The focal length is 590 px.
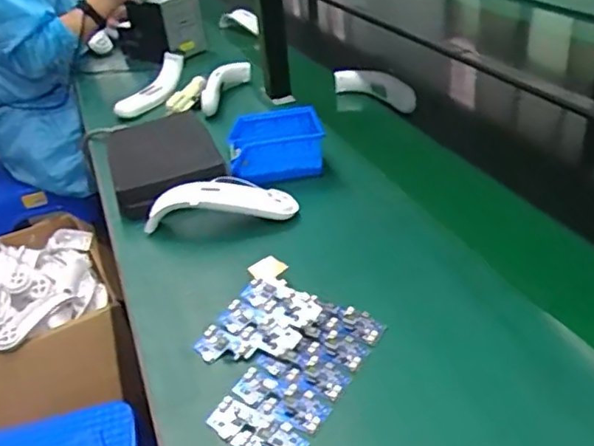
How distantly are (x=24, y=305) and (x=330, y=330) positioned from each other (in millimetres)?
895

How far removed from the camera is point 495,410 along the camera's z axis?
490 mm

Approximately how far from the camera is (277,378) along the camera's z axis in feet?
1.800

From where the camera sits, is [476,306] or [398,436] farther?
[476,306]

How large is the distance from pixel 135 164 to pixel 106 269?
35.9 cm

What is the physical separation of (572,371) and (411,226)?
0.238 m

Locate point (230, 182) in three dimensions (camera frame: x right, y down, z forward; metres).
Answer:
(-0.091, -0.055, 0.805)

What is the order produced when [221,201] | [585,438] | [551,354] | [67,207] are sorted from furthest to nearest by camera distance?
[67,207] → [221,201] → [551,354] → [585,438]

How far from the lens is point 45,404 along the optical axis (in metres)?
1.113

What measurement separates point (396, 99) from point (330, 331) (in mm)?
597

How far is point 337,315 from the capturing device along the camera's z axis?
60.9 centimetres

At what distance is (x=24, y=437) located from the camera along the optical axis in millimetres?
877

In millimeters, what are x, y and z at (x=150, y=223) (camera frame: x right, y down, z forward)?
(-195, 0, 785)

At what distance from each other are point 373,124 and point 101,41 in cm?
88.4

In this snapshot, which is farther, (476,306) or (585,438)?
(476,306)

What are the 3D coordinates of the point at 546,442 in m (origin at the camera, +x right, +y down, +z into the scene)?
(0.197, 0.173, 0.462)

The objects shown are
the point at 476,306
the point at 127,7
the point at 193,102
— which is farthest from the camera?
the point at 127,7

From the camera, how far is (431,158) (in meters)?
0.967

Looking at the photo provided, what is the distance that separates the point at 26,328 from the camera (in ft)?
3.761

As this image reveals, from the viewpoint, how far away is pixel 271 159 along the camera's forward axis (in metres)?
0.842

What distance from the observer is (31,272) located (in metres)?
1.287

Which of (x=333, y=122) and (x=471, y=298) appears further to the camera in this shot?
(x=333, y=122)

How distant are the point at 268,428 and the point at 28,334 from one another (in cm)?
79.1
